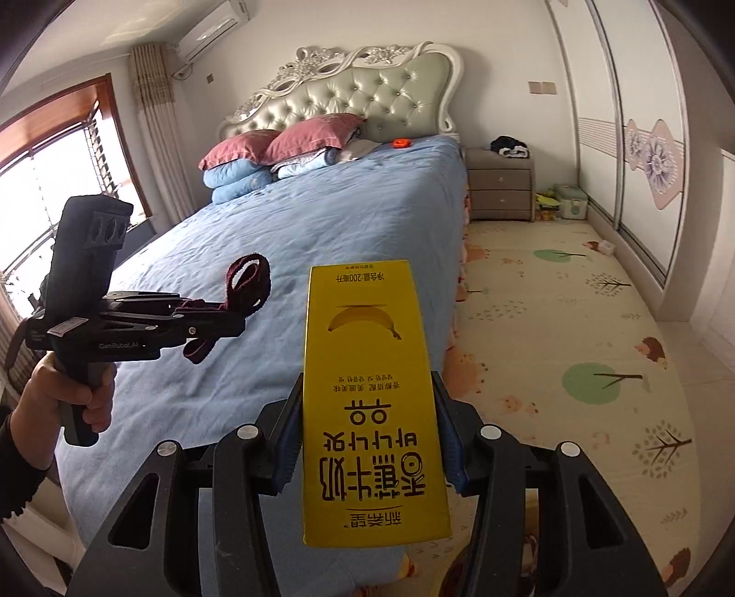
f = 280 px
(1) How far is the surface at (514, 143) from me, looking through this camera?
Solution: 1299 mm
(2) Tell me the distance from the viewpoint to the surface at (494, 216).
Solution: 1538 mm
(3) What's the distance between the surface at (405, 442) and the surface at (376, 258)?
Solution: 324 mm
